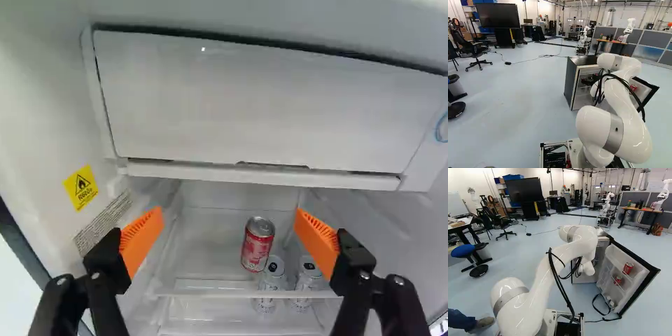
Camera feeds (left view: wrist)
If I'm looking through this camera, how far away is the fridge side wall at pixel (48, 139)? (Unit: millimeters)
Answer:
114
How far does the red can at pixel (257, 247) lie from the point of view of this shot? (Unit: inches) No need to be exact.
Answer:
12
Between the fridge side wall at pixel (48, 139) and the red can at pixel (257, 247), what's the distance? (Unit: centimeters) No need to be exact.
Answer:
31
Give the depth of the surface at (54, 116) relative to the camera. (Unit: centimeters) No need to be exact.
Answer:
12
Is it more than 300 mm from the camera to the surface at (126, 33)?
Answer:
no
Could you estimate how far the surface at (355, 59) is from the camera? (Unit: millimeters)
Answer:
135
